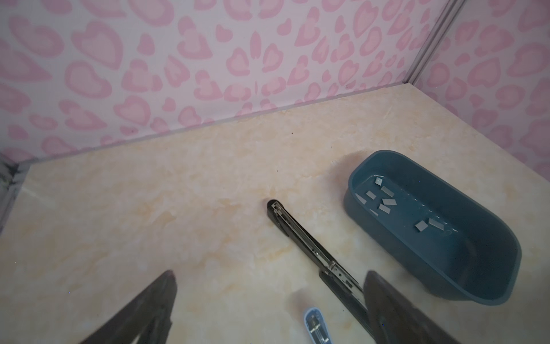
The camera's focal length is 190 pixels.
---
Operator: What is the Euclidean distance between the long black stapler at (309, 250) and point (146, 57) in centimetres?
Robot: 47.1cm
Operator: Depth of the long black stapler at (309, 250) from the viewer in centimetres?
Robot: 31.3cm
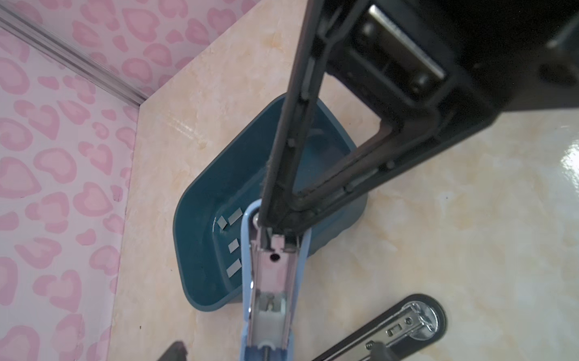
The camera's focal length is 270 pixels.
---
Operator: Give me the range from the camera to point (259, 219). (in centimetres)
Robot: 10.0cm
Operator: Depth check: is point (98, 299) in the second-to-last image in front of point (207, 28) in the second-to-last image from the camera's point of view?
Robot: yes
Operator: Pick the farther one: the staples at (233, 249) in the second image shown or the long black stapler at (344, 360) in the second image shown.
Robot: the staples
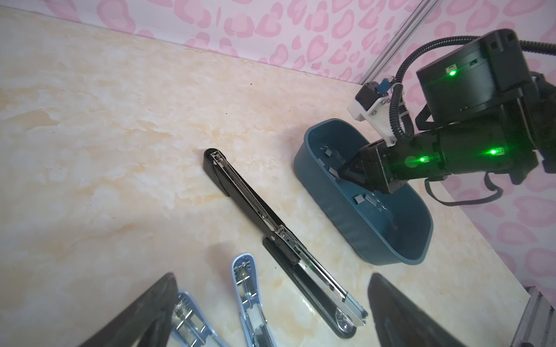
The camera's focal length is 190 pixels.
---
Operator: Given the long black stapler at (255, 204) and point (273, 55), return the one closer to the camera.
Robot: the long black stapler at (255, 204)
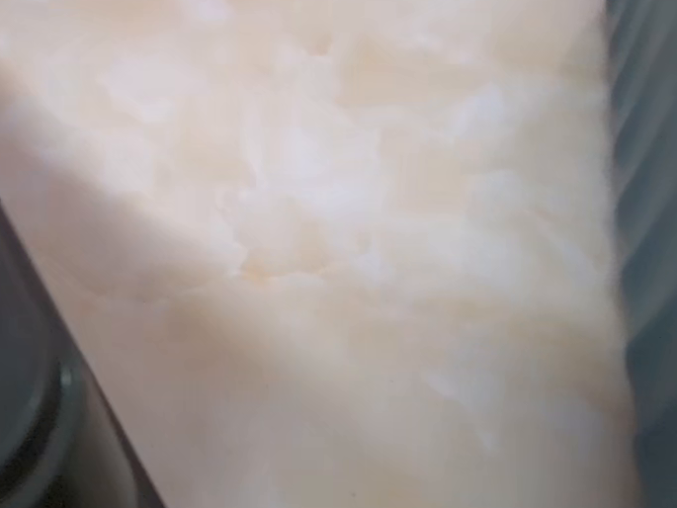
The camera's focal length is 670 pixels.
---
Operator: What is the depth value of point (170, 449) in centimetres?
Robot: 11.3cm
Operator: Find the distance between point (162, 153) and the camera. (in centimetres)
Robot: 15.1cm
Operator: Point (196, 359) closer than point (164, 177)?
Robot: yes
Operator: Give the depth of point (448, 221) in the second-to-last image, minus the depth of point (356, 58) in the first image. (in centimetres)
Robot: -10.7cm
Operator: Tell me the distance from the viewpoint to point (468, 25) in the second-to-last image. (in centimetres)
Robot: 54.1cm
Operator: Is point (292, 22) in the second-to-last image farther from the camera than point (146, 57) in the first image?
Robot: yes
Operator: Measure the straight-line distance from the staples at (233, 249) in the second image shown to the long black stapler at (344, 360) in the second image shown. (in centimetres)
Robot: 19.2cm
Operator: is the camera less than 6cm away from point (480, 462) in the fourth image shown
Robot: no
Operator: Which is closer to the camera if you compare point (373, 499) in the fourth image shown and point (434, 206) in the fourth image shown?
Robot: point (373, 499) in the fourth image shown
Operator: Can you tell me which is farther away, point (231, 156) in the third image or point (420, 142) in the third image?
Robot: point (231, 156) in the third image
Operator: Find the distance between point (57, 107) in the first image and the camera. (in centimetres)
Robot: 39.7cm
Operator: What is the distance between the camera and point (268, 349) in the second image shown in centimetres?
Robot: 10.2cm
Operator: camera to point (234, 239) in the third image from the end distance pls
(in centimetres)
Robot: 37.0cm
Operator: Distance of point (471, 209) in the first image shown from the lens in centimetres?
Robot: 33.3cm
